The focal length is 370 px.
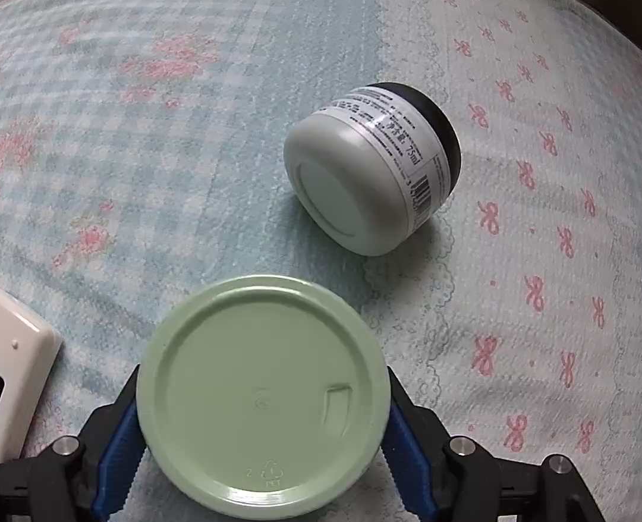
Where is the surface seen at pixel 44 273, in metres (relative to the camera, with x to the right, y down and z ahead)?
(-0.118, 0.004, 0.124)

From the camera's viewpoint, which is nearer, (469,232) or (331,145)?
(331,145)

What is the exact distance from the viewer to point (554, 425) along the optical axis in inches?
5.07

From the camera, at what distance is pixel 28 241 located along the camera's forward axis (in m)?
0.13

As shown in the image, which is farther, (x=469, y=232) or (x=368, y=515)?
(x=469, y=232)

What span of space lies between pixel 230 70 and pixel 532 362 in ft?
0.65

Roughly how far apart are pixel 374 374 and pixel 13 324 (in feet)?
0.44

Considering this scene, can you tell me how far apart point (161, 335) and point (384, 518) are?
0.11 metres

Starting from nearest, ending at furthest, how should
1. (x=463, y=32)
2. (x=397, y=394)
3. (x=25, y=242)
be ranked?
1. (x=397, y=394)
2. (x=25, y=242)
3. (x=463, y=32)

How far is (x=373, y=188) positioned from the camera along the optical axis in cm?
10.6

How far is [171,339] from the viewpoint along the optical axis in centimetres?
8.9

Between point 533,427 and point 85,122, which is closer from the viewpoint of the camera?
point 533,427

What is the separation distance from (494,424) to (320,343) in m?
0.09

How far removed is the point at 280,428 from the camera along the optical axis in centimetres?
8.8

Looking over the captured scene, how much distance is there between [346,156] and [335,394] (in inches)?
2.65

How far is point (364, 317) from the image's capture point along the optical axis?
137 mm

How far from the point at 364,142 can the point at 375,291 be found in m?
0.06

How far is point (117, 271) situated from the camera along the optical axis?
0.423 ft

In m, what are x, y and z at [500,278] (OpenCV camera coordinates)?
(0.079, 0.007, 0.146)

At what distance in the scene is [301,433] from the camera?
0.289 feet

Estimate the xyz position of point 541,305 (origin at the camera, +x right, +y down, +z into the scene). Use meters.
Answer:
(0.102, 0.018, 0.144)

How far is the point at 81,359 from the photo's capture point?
118mm

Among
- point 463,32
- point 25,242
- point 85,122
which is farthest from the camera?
point 463,32
